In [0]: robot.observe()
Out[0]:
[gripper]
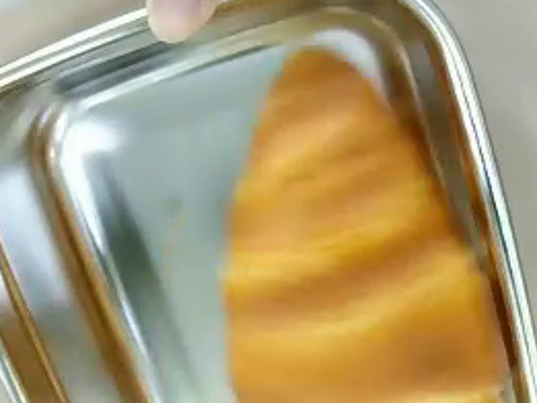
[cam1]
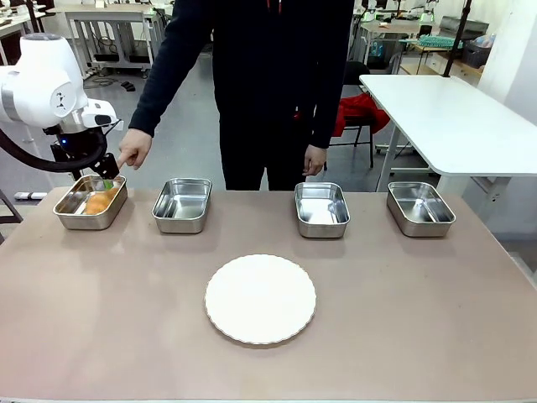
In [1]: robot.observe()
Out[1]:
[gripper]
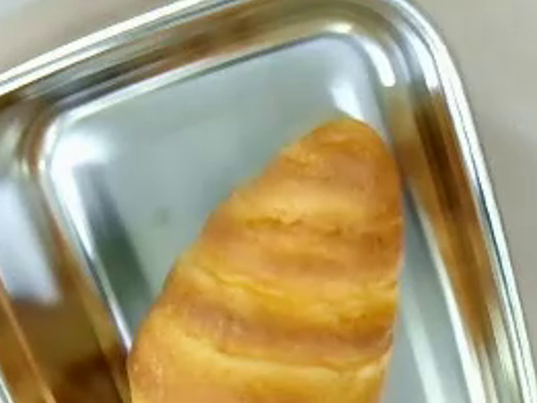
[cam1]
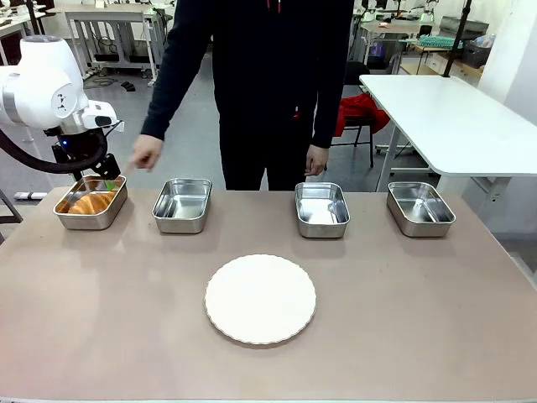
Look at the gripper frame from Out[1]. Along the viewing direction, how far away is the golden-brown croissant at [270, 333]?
About 175 mm.
